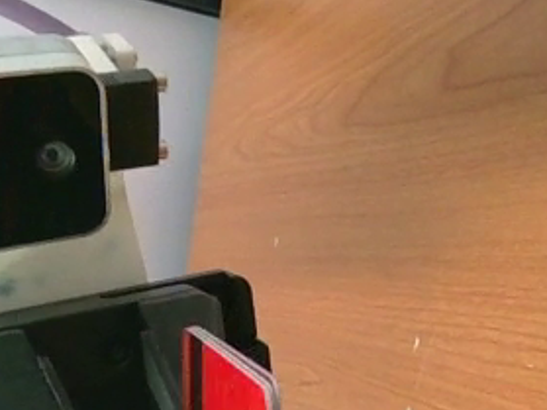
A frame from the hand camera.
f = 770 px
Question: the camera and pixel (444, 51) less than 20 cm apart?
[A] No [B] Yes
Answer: A

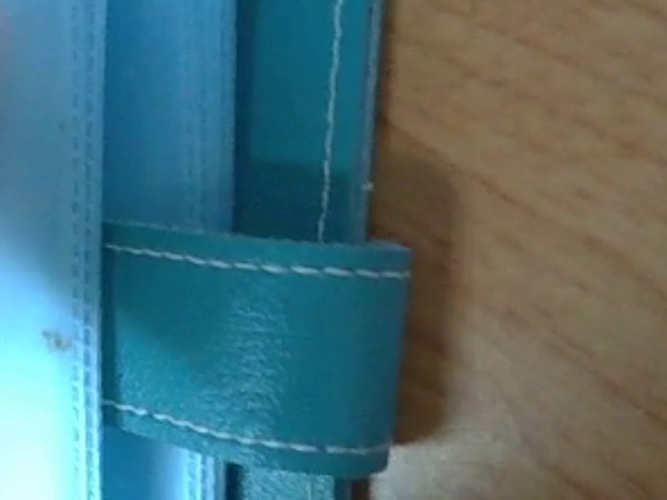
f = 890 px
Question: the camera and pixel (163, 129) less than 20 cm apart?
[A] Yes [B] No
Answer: A

